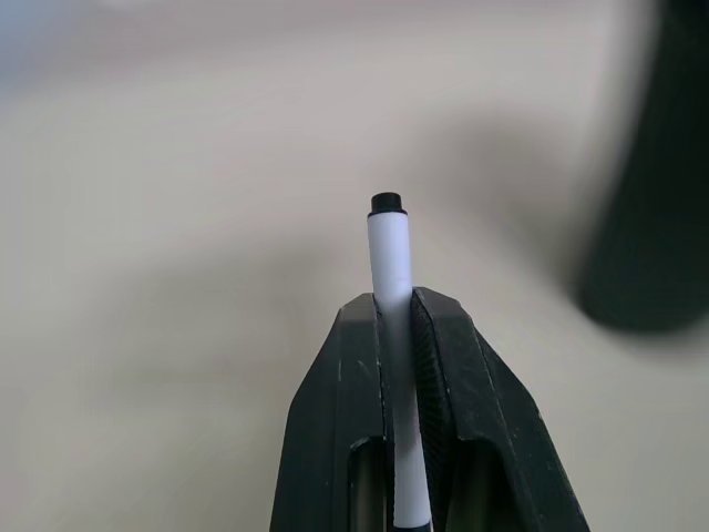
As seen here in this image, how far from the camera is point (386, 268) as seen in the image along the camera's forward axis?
0.306 ft

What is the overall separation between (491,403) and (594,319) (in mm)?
136

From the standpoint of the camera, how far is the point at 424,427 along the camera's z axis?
72 mm

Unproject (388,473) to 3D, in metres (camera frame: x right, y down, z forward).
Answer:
(0.005, 0.030, 0.062)

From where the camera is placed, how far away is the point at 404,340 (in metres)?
0.09

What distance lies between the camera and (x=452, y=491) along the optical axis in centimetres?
6.2

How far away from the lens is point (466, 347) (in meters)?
0.07

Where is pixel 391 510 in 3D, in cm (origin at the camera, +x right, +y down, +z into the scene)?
(0.6, 3.7, 6.7)

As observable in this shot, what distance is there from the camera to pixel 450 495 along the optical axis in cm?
6.3

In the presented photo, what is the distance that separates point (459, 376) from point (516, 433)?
0.01 m

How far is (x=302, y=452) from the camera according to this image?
0.06m

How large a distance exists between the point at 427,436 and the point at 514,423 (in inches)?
0.61

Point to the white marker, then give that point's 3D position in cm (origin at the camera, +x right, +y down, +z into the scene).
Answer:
(391, 261), at (0.8, -0.1, 9.3)

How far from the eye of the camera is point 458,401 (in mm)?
62

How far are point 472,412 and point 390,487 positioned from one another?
0.02 m
